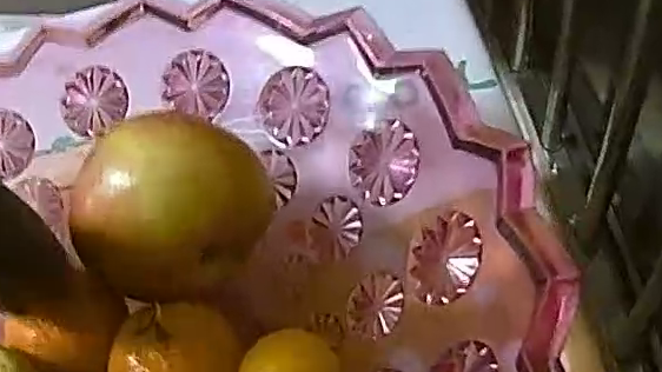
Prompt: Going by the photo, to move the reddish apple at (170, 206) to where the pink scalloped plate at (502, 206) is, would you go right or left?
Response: right

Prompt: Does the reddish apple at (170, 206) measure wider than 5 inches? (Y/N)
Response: N

